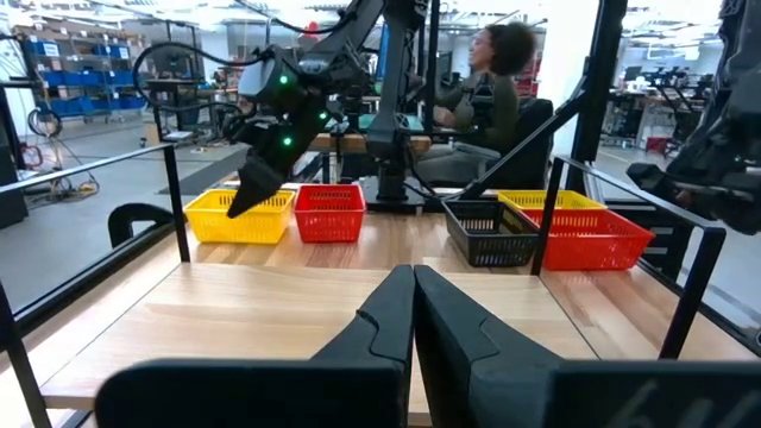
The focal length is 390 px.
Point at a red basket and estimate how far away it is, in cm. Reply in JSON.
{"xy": [337, 225], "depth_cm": 61.4}
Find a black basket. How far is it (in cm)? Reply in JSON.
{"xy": [505, 249], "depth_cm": 55.1}
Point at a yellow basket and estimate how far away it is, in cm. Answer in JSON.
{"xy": [257, 226], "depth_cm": 61.1}
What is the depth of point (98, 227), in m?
2.782
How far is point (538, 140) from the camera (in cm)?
73.4
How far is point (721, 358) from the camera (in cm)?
38.3
